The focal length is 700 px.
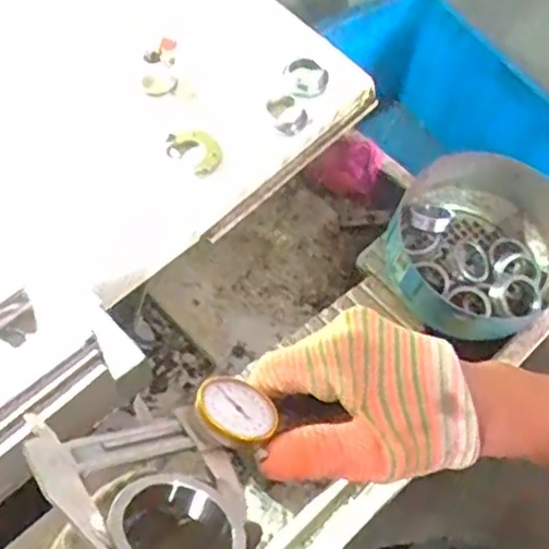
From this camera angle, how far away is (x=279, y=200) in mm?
987

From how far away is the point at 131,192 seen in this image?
699 millimetres

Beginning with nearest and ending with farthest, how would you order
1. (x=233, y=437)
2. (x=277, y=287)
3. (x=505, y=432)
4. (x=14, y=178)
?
1. (x=233, y=437)
2. (x=505, y=432)
3. (x=14, y=178)
4. (x=277, y=287)

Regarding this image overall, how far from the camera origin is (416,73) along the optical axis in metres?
1.733

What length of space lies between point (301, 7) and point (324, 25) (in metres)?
0.169

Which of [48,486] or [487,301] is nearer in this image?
[48,486]

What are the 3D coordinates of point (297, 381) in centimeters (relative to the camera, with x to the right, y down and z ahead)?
(1.1, 5.1, 33.4)

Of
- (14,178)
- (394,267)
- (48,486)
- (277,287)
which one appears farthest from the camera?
(277,287)

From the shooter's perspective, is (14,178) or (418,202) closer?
(14,178)

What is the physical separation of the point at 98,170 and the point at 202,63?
0.190 m

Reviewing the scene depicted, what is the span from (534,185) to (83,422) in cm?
54.2

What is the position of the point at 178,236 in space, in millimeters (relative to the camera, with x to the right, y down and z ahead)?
(-100, -39, 727)

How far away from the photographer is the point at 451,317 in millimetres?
724

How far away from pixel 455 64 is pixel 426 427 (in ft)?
4.811

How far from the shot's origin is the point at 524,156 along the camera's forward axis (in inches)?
69.28

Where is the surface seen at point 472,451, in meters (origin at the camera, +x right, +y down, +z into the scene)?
(0.097, 0.086, 0.339)

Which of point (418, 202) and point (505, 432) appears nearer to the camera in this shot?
point (505, 432)

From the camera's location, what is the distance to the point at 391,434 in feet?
1.043

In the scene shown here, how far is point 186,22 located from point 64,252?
1.063 ft

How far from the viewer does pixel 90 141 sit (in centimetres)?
71.1

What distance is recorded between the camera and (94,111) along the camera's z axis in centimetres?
72.9

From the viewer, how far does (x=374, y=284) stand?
805mm

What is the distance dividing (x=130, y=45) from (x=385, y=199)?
391mm
